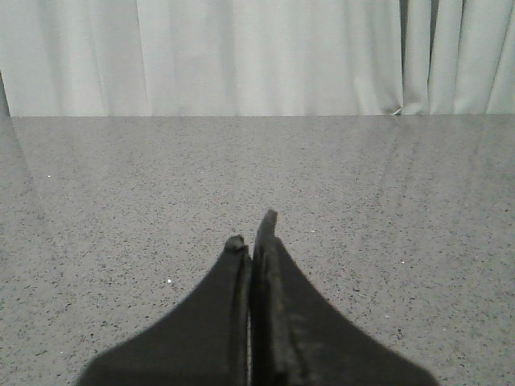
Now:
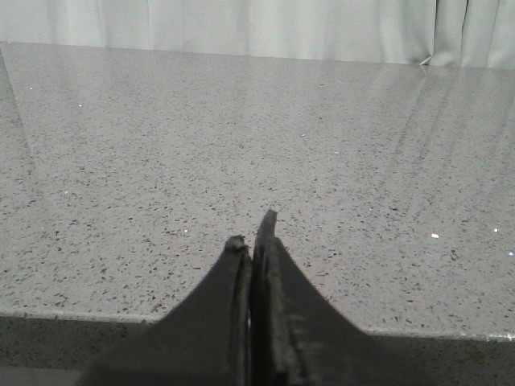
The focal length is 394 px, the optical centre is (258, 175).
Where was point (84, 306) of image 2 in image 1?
out of view
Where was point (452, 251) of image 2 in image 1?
[398, 329]
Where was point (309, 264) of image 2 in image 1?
hidden
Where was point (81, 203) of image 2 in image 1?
[106, 302]
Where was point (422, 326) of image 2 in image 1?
out of view
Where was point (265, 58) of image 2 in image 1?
[253, 117]
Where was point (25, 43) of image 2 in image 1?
[35, 117]
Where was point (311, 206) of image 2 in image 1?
hidden
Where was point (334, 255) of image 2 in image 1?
hidden
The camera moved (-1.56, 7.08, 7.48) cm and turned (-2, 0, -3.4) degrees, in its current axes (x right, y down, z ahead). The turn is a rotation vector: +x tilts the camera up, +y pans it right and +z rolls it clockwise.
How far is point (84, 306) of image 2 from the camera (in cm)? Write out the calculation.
In image 1: out of view, so can't triangulate
Depth: about 19.1 cm
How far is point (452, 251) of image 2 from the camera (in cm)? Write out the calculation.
In image 1: (398, 329)
Lens distortion: small
Corrected for the turn = (398, 329) rotated by (2, 0, 3.4) degrees = (387, 321)
Parallax in y = 321 - 251 = 70 px
Pixels from centre = 321 - 175 = 146 px
Depth = (focal length * move down - pixels from centre * move ahead) / parallax = (394 * 7.08 - 146 * 7.48) / 70 = (2789.52 - 1092.08) / 70 = 1697.44 / 70 = 24.2 cm
